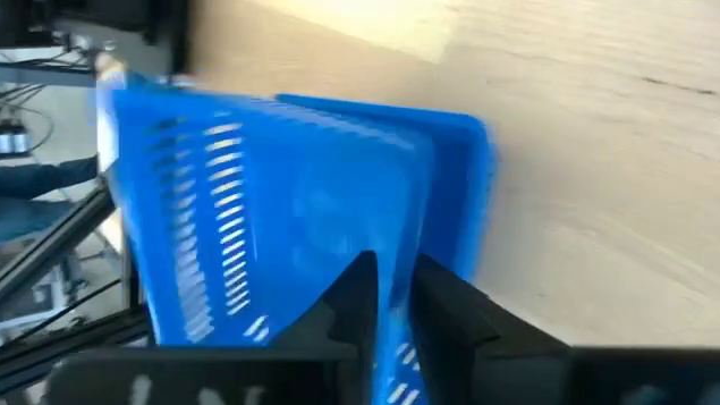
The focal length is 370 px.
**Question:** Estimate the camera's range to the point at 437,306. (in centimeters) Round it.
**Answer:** 8 centimeters

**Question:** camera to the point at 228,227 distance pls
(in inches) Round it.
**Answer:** 7 inches

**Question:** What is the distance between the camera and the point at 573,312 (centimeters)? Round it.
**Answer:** 17 centimeters

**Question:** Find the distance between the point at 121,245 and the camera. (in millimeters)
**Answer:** 471 millimeters

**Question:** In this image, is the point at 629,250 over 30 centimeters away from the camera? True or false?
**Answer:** False

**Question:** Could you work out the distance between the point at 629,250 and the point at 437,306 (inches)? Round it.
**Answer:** 5 inches

